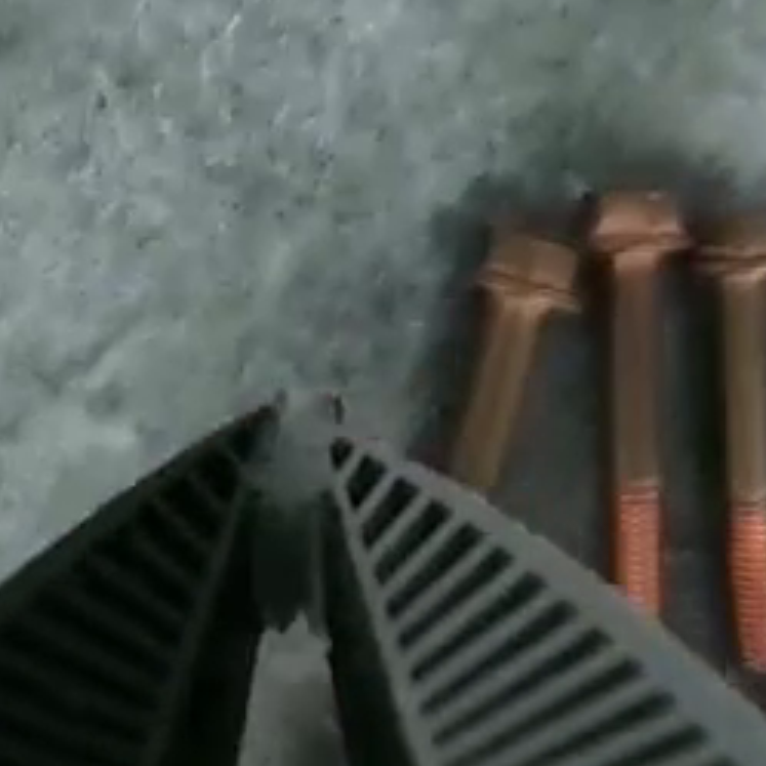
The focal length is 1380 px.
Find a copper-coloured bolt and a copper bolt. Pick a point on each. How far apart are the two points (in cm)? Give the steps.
Copper-coloured bolt: pixel (527, 278), depth ≈ 21.1 cm
Copper bolt: pixel (746, 256), depth ≈ 21.9 cm
Offset in the image plane ≈ 3.5 cm
Depth offset = 21.9 - 21.1 = 0.8 cm
Straight-line distance = sqrt(offset in the image plane^2 + depth offset^2) = sqrt(3.5^2 + 0.8^2) = 3.6 cm
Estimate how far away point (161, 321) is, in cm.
21.2
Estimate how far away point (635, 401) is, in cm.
21.8
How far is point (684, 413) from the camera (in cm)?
22.9
